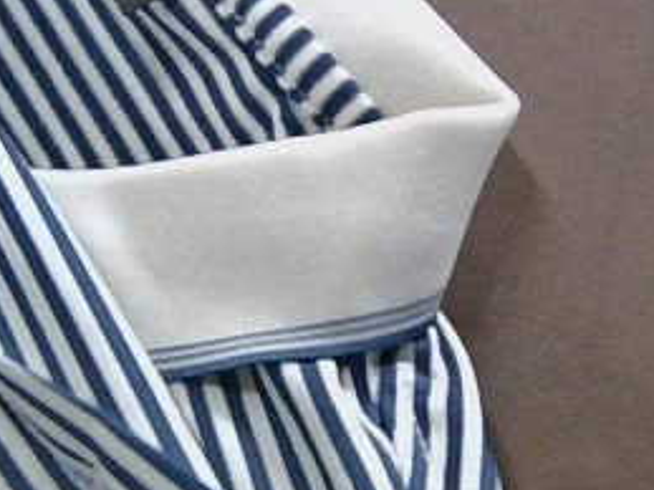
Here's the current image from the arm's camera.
Operator: How much distance separates the camera from the point at x=140, y=324? (Unit: centimetres) Return JSON.
Robot: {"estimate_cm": 21.1}
Operator: What's the camera depth reading for the point at x=342, y=405? (Unit: centimetres) Return JSON.
Robot: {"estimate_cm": 20.1}
Operator: For this image, determine the depth of the point at x=21, y=84. (Unit: centimetres) Return JSON.
Robot: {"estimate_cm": 24.0}
Operator: From this vantage point, how far off is the point at x=607, y=281? (Unit: centimetres) Return JSON.
Robot: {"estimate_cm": 21.2}
Operator: Tell me how far into the scene the point at x=574, y=375 sits, measured from the camera. (Unit: centimetres) Return JSON.
Robot: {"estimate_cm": 21.0}
